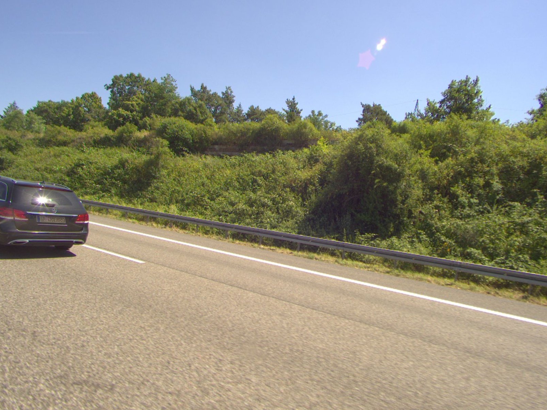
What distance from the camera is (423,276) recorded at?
11.1 meters

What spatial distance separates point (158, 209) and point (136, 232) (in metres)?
7.86

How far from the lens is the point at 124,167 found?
29.2m

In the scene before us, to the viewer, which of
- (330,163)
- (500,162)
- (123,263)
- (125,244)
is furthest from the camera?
(330,163)

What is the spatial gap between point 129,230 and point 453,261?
43.1 feet

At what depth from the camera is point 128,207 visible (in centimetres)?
2322

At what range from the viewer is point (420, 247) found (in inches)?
512

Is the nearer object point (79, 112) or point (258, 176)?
point (258, 176)

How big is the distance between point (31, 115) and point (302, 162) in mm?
73552

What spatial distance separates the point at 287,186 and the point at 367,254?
28.6ft

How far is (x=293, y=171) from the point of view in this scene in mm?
20765

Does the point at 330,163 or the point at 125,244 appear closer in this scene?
the point at 125,244

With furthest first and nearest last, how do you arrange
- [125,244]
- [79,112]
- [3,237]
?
1. [79,112]
2. [125,244]
3. [3,237]

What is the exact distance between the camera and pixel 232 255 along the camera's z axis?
36.3ft

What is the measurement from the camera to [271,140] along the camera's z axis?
29.8 m

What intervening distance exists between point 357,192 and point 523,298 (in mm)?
9264

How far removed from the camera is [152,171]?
26.4 m

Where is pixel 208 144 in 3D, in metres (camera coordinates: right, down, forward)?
(-6.28, -5.57, 32.77)

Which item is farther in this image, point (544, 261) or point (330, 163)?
point (330, 163)

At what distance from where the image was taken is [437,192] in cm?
1580

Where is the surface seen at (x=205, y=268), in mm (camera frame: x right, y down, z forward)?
(-1638, 1465, 8099)

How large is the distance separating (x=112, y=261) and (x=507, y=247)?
44.2 ft

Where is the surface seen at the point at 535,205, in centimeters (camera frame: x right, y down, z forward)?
(1140, 4, 1448)
